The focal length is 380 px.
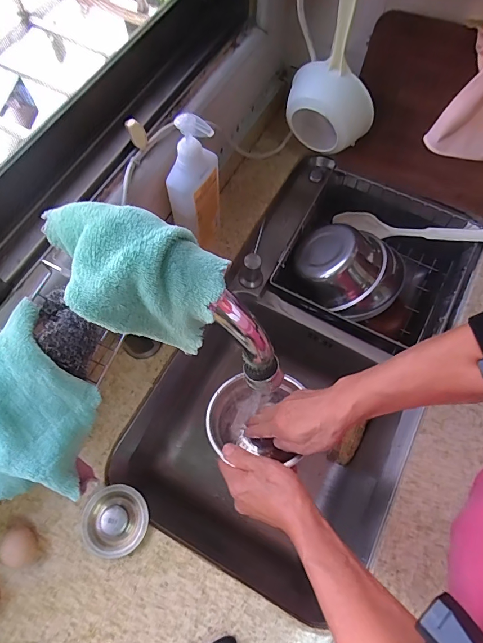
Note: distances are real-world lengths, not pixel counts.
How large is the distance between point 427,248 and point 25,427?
2.486 feet

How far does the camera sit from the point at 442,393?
14.78 inches

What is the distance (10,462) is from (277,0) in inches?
28.00

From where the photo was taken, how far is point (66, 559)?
1.577 feet

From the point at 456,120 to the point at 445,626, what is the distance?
560 mm

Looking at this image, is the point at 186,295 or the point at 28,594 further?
the point at 28,594

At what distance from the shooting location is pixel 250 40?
60.5 cm

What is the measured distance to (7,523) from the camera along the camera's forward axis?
49.3cm

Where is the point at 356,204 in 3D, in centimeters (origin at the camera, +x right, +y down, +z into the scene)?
(23.9, -24.4, 78.0)

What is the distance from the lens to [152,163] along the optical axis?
49.2cm

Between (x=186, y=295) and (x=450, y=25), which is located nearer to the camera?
(x=186, y=295)

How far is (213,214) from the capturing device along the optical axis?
0.587 meters

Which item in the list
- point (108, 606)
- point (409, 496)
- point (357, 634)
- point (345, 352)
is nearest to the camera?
point (357, 634)

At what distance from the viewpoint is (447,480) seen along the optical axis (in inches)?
20.56

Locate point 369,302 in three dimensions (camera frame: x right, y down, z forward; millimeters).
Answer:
(236, -36, 694)

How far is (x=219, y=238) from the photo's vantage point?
68.6cm

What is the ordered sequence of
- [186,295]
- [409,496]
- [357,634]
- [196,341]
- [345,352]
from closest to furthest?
[186,295], [196,341], [357,634], [409,496], [345,352]

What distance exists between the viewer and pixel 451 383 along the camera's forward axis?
14.40 inches

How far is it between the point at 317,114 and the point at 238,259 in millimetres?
261

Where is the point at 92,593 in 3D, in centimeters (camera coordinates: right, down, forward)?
(-18.6, 33.9, 46.7)

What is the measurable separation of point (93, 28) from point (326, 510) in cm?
107.1

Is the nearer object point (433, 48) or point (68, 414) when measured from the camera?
point (68, 414)

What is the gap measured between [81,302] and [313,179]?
0.648 metres
